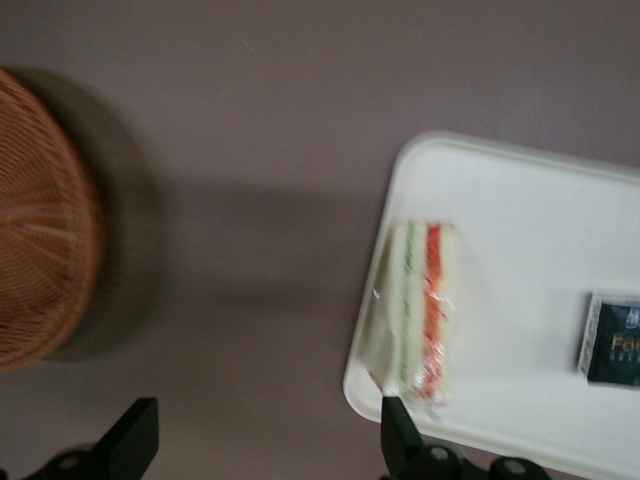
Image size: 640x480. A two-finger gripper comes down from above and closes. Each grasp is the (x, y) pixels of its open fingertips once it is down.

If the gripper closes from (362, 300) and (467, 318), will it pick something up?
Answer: Yes

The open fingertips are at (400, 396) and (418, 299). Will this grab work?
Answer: No

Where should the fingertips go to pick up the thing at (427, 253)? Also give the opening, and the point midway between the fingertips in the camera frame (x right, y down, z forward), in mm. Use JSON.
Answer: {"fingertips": [[364, 318], [460, 344]], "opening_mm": 82, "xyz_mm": [75, 72, 326]}

